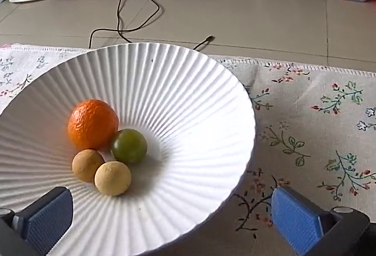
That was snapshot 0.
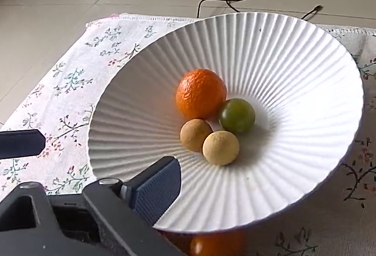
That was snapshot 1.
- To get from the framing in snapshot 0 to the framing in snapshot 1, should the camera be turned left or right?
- left
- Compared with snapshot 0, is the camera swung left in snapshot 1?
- yes
